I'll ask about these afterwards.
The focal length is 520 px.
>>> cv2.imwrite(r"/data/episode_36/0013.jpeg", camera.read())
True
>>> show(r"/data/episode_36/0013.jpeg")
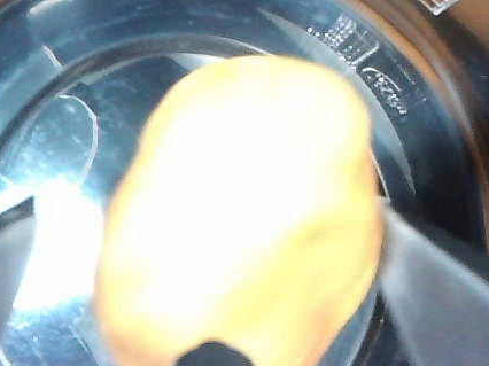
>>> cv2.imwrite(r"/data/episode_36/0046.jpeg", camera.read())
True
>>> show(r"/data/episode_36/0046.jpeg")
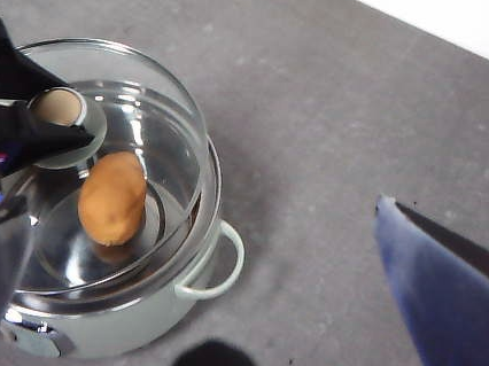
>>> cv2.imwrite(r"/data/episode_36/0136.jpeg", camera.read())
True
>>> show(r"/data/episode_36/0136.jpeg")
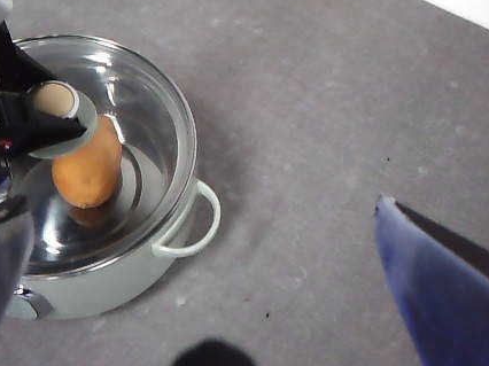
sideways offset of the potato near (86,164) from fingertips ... left: 10.9 cm
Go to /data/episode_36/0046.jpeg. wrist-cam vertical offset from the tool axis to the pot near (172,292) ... down: 22.2 cm
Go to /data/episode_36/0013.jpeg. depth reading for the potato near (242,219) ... 9.8 cm
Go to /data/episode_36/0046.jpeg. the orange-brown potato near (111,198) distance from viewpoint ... 48.3 cm
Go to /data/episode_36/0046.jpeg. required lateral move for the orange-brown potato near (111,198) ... left
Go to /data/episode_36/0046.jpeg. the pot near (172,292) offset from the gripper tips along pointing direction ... 22.5 cm
